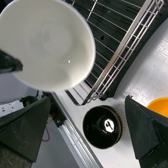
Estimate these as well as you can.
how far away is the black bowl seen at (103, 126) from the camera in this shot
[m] 0.419 metres.
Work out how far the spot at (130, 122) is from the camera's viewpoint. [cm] 12.3 centimetres.
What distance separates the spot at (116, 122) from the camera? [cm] 39.0 centimetres.
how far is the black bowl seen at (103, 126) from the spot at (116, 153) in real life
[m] 0.098 metres.
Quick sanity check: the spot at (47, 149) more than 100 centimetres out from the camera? No.
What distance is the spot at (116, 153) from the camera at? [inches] 16.7 inches.
